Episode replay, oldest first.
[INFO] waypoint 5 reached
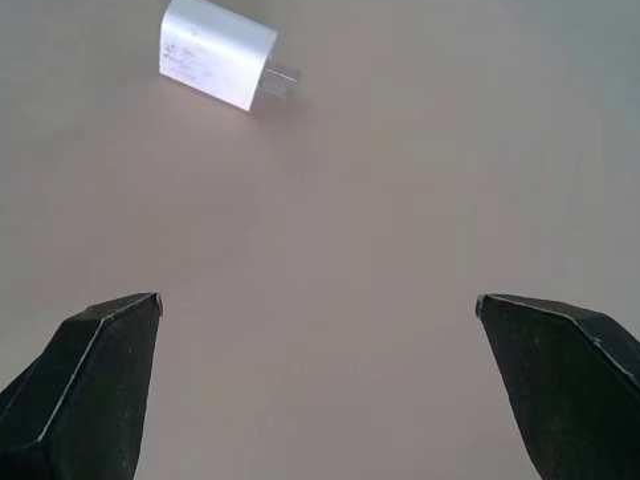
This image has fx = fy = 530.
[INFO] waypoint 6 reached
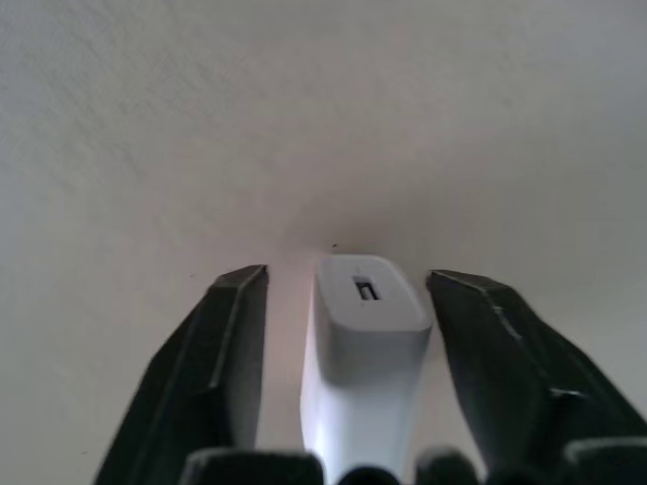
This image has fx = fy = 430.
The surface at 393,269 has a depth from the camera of 107 millimeters.
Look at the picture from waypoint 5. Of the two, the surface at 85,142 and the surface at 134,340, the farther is the surface at 85,142.
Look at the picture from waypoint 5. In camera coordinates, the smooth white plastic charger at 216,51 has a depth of 219 millimeters.
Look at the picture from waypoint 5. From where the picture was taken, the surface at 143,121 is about 230 millimeters away.
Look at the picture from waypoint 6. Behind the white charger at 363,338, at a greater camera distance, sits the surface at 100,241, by 28 millimeters.
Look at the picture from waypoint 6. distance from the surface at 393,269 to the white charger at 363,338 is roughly 26 millimeters
